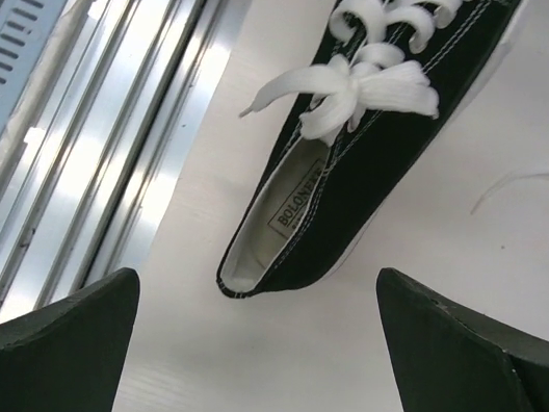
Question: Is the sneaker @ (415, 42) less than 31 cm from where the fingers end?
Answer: Yep

